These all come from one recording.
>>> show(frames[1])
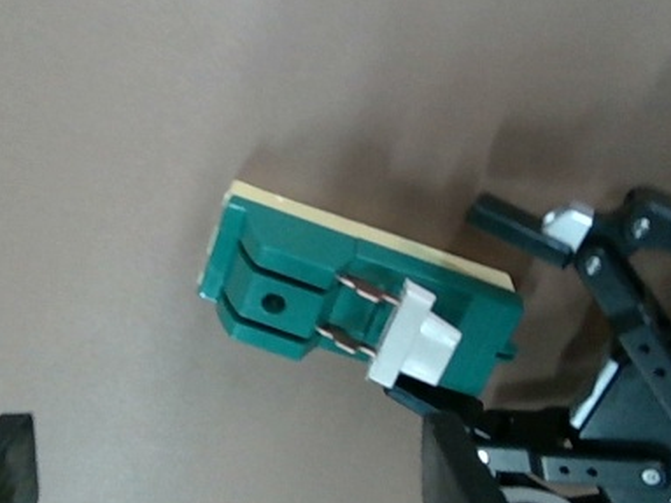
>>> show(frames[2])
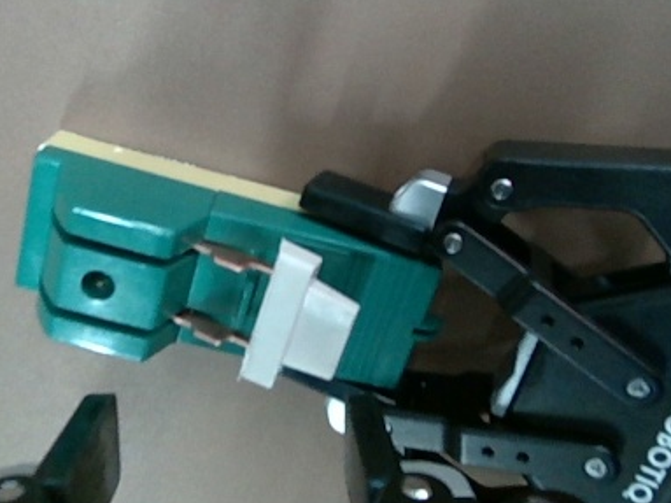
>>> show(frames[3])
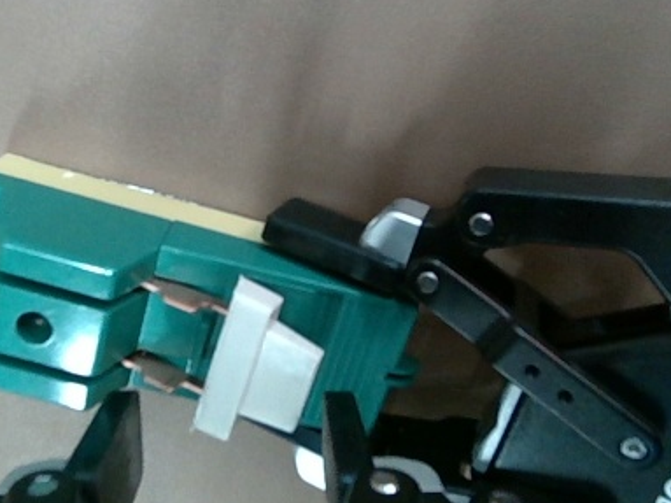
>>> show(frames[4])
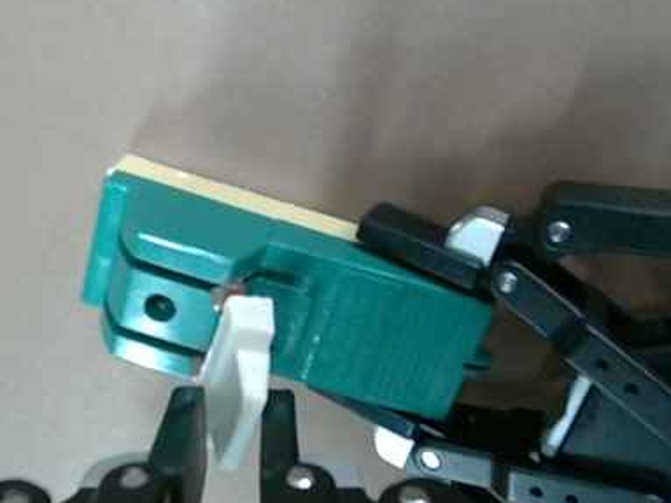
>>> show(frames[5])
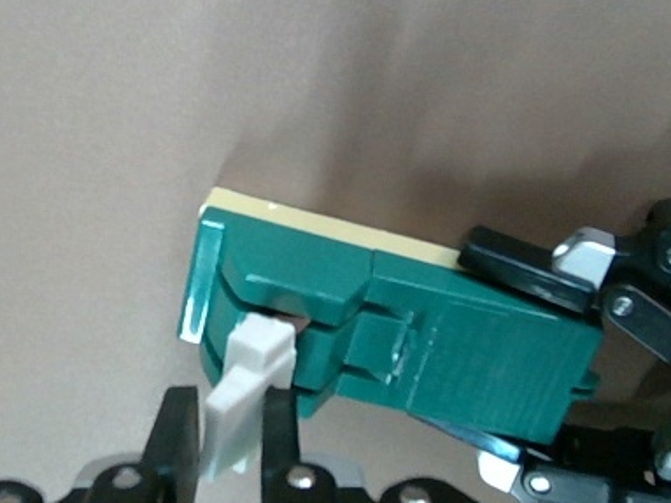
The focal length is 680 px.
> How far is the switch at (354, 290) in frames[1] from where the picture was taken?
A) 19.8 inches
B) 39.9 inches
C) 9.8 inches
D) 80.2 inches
C
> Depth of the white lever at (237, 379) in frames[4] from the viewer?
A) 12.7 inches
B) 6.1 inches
B
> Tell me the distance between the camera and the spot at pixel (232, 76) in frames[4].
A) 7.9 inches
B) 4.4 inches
A
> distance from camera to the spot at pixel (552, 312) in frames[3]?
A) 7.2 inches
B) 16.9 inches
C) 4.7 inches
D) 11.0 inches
A
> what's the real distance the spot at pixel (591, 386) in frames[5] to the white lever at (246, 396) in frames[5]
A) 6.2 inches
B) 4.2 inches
B
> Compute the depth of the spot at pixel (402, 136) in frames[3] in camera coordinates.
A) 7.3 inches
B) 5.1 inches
A
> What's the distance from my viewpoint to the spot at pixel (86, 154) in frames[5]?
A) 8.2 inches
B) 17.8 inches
A
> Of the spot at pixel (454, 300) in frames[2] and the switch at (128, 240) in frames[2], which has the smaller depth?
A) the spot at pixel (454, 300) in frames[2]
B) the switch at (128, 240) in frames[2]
B
